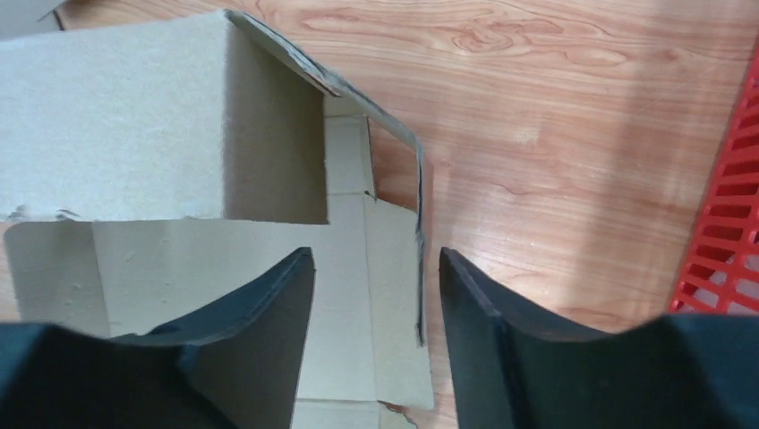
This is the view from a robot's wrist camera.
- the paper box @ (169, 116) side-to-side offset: 5 centimetres to the left
